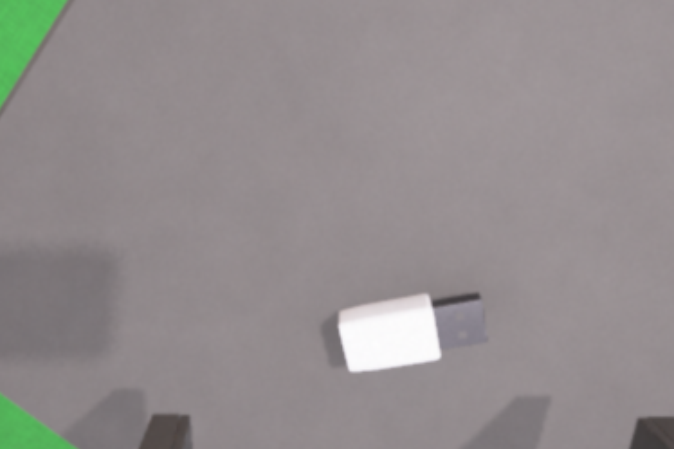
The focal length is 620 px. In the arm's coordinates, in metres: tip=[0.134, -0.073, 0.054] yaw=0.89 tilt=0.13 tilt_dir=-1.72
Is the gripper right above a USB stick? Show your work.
USB stick: pixel (409, 329)
Spot straight below the gripper: (397, 357)
Gap right in the image ≈ 0.001 m
Gap up in the image ≈ 0.013 m
Image right, in the arm's axes = (cos(yaw), sin(yaw)) = (cos(0.89), sin(0.89)) = (0.629, 0.777)
Image up, in the arm's axes = (-sin(yaw), cos(yaw)) = (-0.777, 0.629)
Move = gap right × image right + gap up × image up = 0.001 × (0.629, 0.777) + 0.013 × (-0.777, 0.629) = (-0.009, 0.009) m
Target = tip + move = (0.134, -0.073) + (-0.009, 0.009) = (0.125, -0.064) m
Distance to move = √((-0.009)² + 0.009²) = 0.013 m
Lined up (within 0.02 m)? 0.013 < 0.02, so yes
